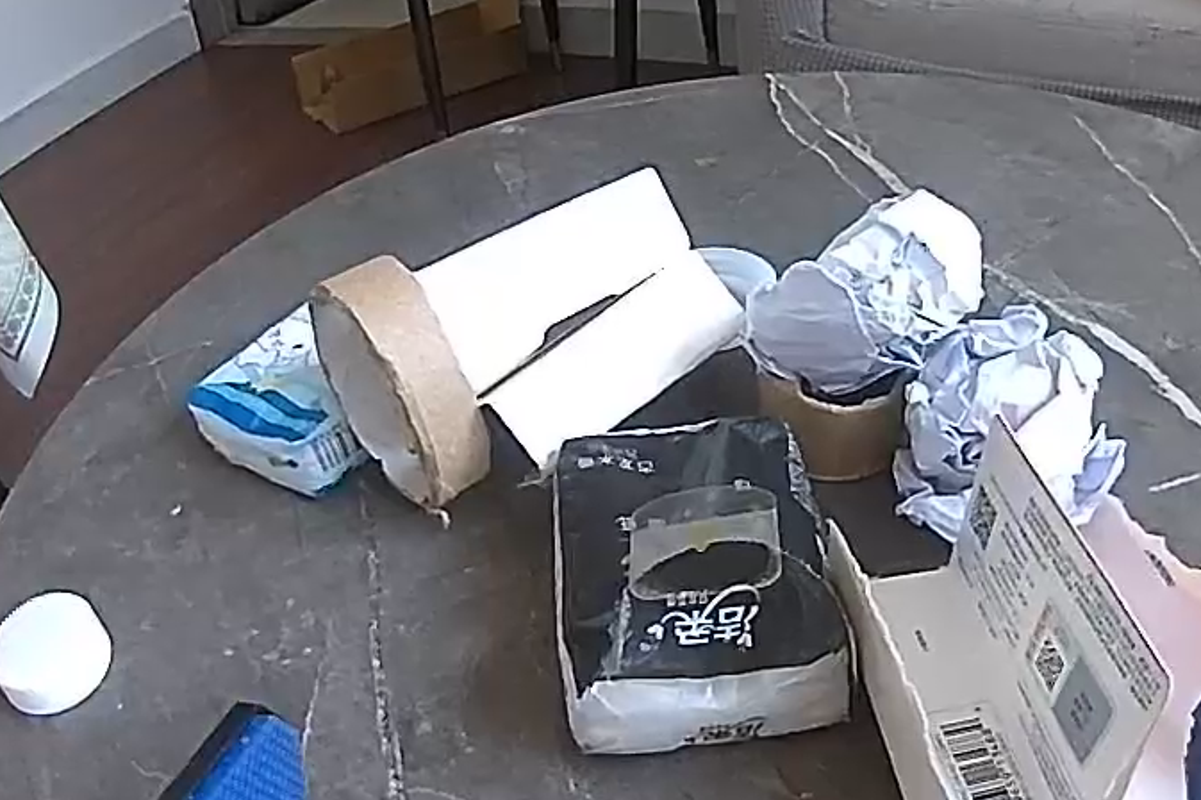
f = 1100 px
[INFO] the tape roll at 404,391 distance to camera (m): 0.232
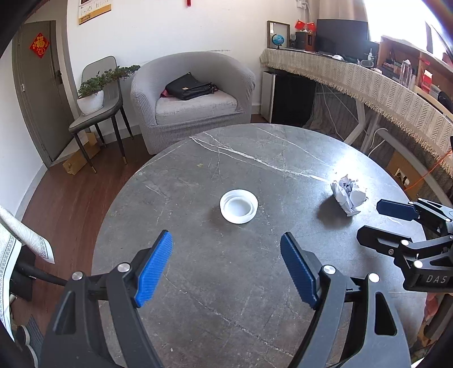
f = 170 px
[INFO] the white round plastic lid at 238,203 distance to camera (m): 0.190
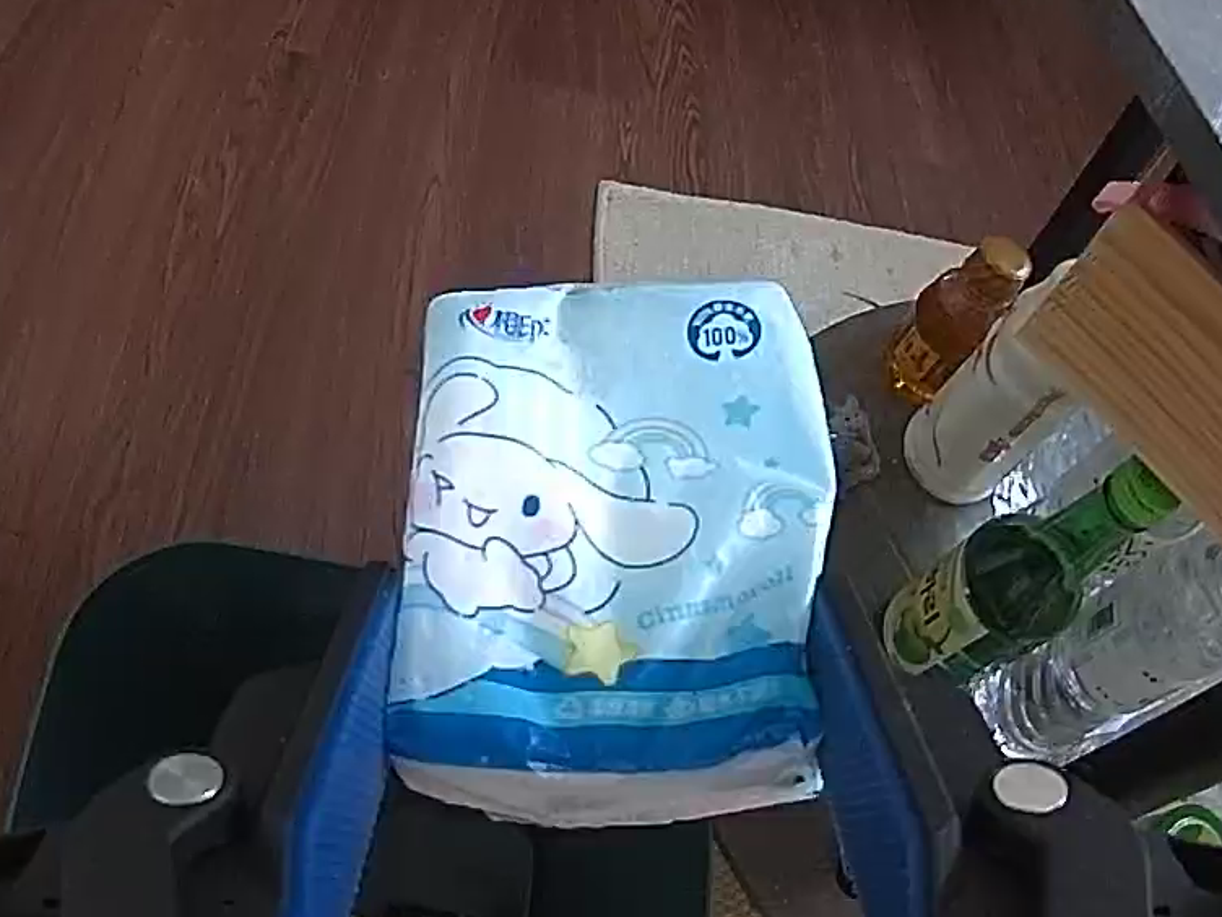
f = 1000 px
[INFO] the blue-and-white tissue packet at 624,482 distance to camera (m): 0.127
